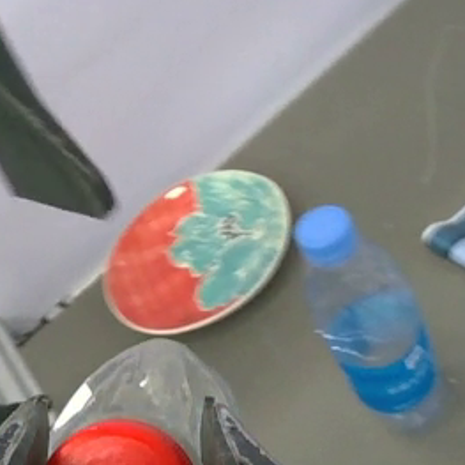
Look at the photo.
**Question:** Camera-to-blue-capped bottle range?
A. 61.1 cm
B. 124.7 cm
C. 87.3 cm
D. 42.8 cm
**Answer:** D

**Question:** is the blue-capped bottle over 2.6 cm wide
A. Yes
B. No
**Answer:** A

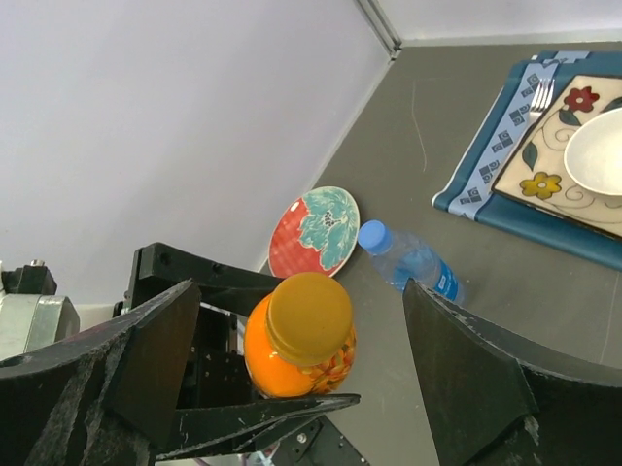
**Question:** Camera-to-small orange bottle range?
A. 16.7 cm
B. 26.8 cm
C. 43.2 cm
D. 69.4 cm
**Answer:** A

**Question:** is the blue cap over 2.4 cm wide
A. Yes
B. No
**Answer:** A

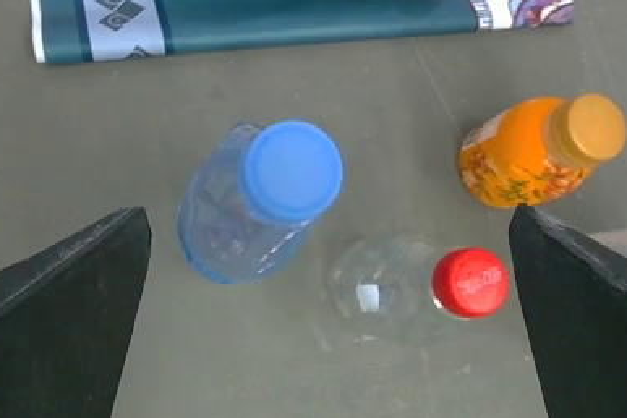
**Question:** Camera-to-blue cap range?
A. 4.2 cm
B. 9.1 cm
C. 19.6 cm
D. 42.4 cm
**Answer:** C

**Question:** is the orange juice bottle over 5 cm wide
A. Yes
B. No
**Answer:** A

